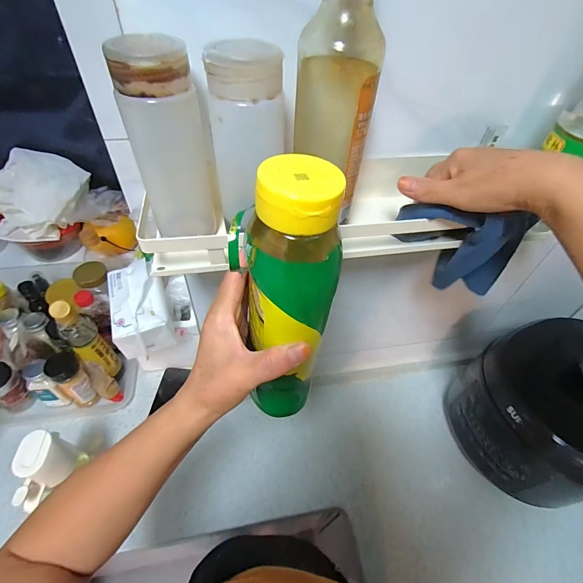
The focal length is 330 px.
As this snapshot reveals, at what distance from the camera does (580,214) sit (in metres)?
0.221

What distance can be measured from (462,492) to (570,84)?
67.4cm

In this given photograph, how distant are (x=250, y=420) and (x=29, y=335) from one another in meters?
0.499

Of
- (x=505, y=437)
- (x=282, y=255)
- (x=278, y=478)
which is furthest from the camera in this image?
(x=278, y=478)

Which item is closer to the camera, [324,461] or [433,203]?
[433,203]

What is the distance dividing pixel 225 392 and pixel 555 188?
27.6 cm

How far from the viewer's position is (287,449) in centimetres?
66.2

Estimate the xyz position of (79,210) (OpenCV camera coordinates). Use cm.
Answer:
(-49.6, -18.9, 76.2)

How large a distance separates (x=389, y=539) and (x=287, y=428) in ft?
0.854

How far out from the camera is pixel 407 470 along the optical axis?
0.653m

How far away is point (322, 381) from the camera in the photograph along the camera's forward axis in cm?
72.6

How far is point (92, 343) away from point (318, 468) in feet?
1.654

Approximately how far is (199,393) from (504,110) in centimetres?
42.7

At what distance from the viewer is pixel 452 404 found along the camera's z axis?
664mm

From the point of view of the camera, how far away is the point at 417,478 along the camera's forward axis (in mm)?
644

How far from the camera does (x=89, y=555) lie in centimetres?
26.1

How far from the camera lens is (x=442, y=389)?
2.508 feet

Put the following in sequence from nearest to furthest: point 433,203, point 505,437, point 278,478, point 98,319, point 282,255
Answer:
point 282,255 < point 433,203 < point 505,437 < point 278,478 < point 98,319

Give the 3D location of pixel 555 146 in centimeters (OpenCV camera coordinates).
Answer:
(25.5, -14.1, 31.6)

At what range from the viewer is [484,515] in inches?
23.93

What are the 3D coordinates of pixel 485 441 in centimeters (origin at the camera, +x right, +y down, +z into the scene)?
(34.5, 26.8, 58.0)

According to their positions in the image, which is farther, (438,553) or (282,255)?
(438,553)

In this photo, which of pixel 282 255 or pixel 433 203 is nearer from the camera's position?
pixel 282 255
